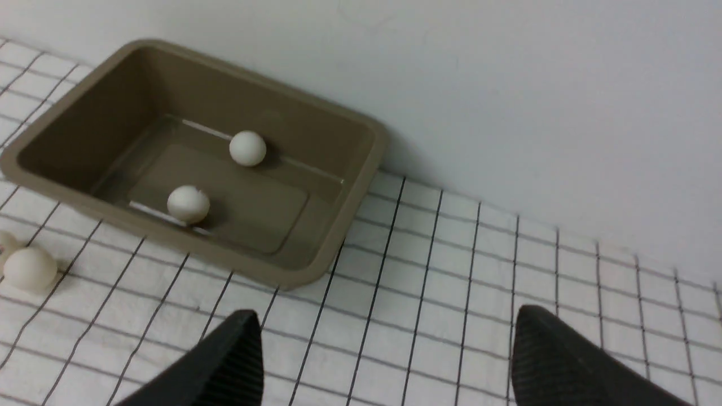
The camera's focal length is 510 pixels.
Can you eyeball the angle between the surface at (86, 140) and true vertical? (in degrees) 11
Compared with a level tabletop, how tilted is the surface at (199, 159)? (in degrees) 0
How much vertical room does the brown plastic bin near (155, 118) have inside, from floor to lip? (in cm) 8.9
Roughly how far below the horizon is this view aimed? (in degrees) 51
